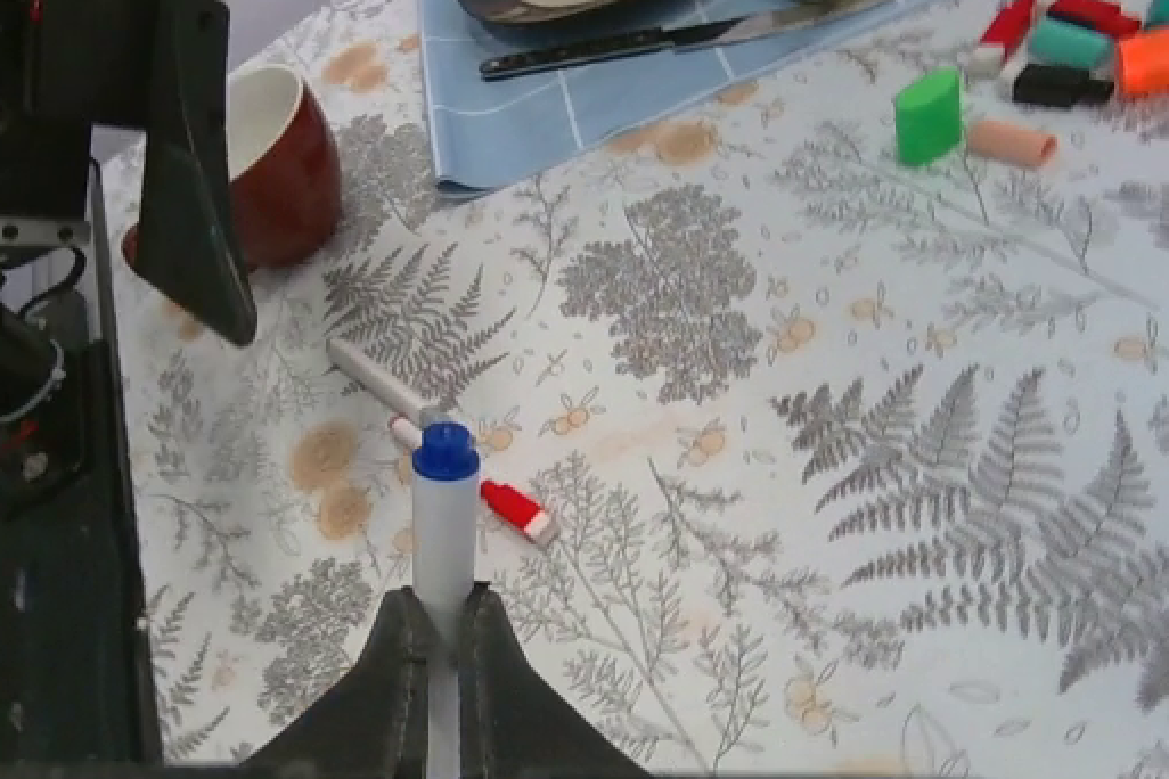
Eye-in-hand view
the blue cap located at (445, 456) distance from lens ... 12.5 centimeters
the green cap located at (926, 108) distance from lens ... 35.2 centimeters
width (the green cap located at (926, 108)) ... 2.6 centimeters
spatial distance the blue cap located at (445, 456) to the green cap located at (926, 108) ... 32.9 centimeters
